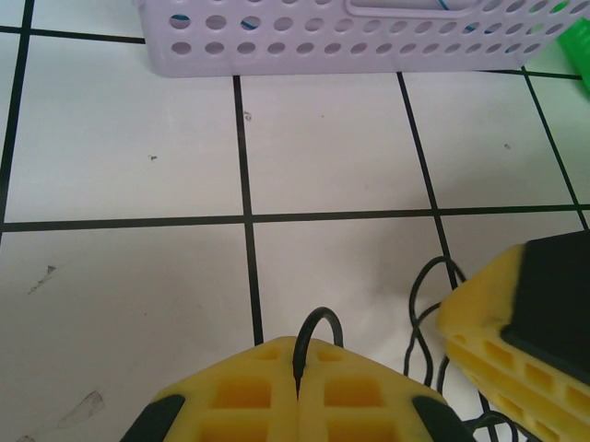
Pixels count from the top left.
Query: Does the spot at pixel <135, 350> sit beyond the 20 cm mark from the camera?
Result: no
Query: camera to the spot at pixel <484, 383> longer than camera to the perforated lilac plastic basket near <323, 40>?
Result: no
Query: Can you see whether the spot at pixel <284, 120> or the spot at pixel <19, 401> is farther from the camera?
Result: the spot at pixel <284, 120>
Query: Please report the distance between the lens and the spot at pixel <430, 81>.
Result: 22.5 cm
